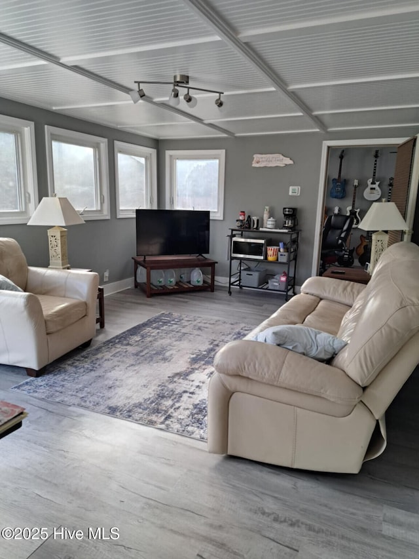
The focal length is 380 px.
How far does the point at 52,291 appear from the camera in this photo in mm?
3572

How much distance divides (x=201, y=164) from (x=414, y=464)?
513 cm

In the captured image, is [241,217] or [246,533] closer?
[246,533]

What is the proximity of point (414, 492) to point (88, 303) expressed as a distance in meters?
2.76

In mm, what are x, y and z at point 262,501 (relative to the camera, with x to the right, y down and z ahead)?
(242, 1020, 1760)

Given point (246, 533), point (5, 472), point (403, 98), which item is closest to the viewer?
point (246, 533)

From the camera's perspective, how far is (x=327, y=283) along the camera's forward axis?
11.9 feet

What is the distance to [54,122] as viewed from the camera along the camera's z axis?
14.3ft

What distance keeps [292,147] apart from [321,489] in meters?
4.66

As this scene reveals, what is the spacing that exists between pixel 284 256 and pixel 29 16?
402 centimetres

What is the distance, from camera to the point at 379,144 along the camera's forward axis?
16.1ft

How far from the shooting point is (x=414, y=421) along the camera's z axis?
8.14 feet

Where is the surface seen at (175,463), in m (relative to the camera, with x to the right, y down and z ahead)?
(-0.18, 0.96, 2.00)

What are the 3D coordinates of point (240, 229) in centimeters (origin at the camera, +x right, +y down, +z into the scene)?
(45, -73, 556)

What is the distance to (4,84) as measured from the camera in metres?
3.38

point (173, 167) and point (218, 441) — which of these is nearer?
point (218, 441)

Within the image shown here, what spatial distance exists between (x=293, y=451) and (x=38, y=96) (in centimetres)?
380

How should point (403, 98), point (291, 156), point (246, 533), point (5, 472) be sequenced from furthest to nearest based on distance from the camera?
point (291, 156), point (403, 98), point (5, 472), point (246, 533)

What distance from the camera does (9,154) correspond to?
3.94 m

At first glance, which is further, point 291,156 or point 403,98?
point 291,156

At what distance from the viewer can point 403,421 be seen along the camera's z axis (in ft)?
8.15

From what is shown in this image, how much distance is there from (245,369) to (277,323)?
3.05 ft

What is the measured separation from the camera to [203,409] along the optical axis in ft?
8.27
